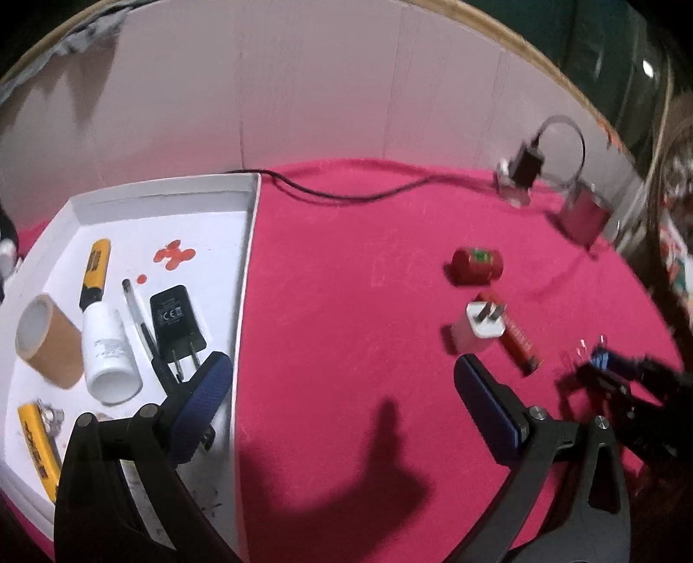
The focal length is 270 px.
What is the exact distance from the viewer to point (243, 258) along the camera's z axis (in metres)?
0.20

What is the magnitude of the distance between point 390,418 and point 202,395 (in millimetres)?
105

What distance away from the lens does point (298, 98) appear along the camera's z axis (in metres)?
0.26

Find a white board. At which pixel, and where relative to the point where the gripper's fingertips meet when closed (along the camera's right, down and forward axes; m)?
(325, 87), offset (-0.020, -0.267, 0.123)

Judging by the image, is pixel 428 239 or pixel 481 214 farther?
pixel 481 214

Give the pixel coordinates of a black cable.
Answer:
(351, 198)

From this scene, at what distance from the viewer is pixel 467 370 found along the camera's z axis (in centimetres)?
9.5

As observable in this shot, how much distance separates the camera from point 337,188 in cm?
29.2

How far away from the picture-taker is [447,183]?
0.34 m

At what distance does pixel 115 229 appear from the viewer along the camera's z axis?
20.6 centimetres

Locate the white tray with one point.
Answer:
(247, 243)

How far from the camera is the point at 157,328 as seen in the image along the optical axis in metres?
0.13

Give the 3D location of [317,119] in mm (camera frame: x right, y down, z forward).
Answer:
(-31, -202, 284)

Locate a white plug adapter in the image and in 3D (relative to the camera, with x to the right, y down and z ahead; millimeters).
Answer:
(481, 327), at (90, 29, 155)

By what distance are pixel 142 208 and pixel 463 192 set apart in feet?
1.32

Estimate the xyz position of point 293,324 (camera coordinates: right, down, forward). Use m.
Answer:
(-0.033, 0.027, 0.173)

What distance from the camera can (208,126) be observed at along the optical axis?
0.24 meters

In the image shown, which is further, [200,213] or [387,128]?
[387,128]

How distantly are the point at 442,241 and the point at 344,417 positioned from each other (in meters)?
0.19

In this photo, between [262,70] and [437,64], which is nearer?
[262,70]

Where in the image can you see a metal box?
(583,215)

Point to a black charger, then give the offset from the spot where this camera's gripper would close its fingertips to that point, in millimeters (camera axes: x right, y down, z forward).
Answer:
[178, 321], offset (-98, -12, 6)

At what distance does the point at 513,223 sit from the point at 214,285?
1.187 feet
